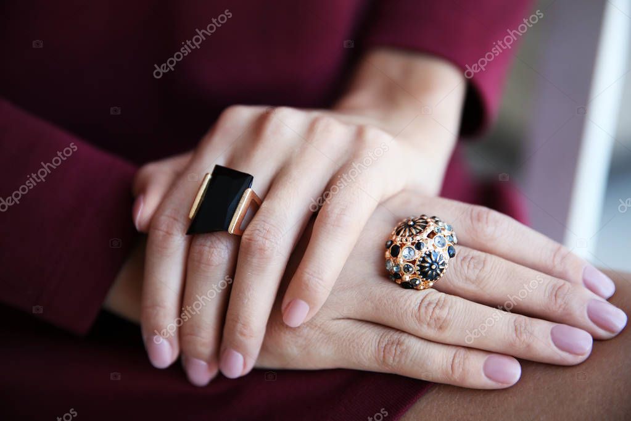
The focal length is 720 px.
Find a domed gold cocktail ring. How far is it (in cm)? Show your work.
Location: (419, 251)
Opposite edges: (396, 283), (441, 221)
Size in the image = sqrt((441 - 396)^2 + (283 - 221)^2) = 77 px
True size ≈ 2.3 cm
Distance from the camera = focal length * true size / size in the image = 720 * 2.3 / 77 = 21.5 cm
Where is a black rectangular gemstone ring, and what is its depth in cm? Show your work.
Location: (222, 202)
Opposite edges: (190, 234), (247, 173)
Size in the image = sqrt((247 - 190)^2 + (234 - 173)^2) = 83 px
True size ≈ 2.6 cm
Distance from the camera = focal length * true size / size in the image = 720 * 2.6 / 83 = 22.6 cm
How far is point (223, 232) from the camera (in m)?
0.226
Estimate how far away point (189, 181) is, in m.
0.236
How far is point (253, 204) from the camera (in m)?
0.226
